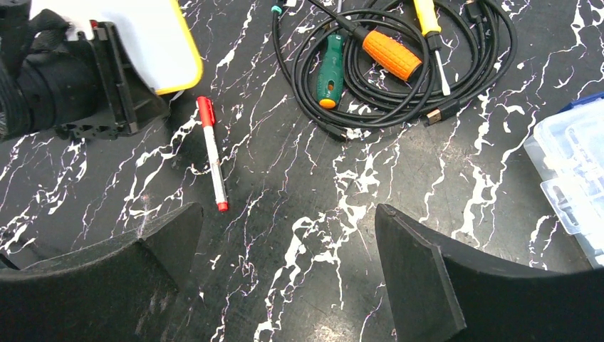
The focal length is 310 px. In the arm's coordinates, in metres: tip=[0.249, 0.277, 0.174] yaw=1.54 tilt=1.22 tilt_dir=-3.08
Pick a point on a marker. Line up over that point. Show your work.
Marker: at (214, 157)
Where the gripper would land: (335, 245)
Error right in the image ≈ -0.126 m
Error up in the image ≈ 0.098 m
Image right, in the arm's axes = (cos(yaw), sin(yaw)) = (cos(1.54), sin(1.54)) = (0.031, 1.000)
Image up, in the arm's axes = (-sin(yaw), cos(yaw)) = (-1.000, 0.031)
Move = error right × image right + error up × image up = -0.126 × (0.031, 1.000) + 0.098 × (-1.000, 0.031) = (-0.102, -0.123) m
New position = tip + move = (0.249, 0.277) + (-0.102, -0.123) = (0.147, 0.154) m
Length of the move = √((-0.102)² + (-0.123)²) = 0.160 m
Already lined up (within 0.02 m)? 0.160 ≥ 0.02, so no
